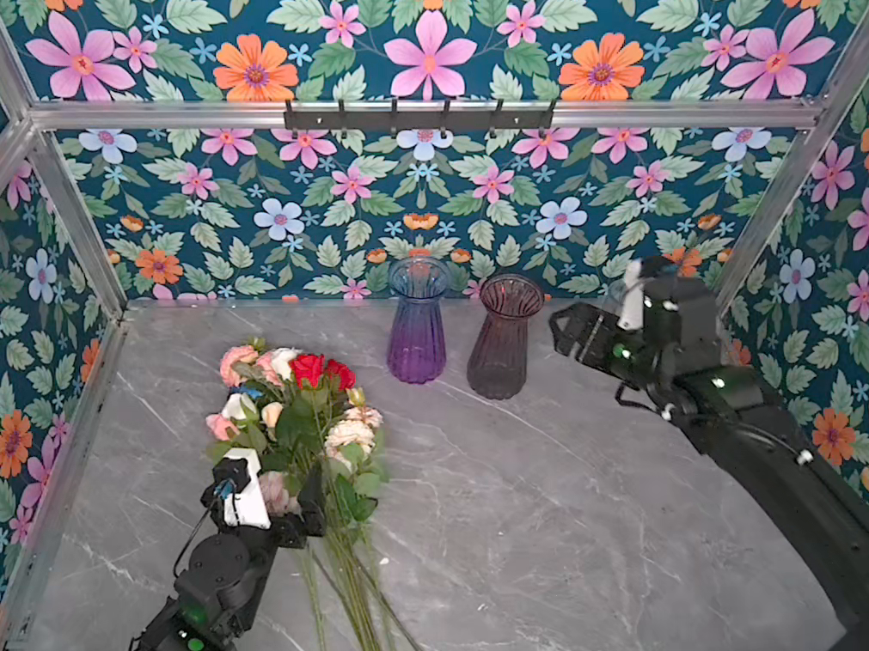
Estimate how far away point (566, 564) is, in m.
0.901
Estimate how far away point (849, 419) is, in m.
0.928
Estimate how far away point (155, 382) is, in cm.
110.7
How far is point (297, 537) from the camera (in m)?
0.718
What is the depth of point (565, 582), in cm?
88.5
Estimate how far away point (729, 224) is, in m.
1.127
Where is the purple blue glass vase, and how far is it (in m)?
(416, 331), 0.998 m
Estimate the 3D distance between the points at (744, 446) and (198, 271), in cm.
97.0
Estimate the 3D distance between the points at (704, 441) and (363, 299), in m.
0.786
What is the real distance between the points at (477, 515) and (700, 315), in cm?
47.7
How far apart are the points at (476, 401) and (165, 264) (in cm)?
63.7
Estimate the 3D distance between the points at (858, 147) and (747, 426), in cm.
63.8
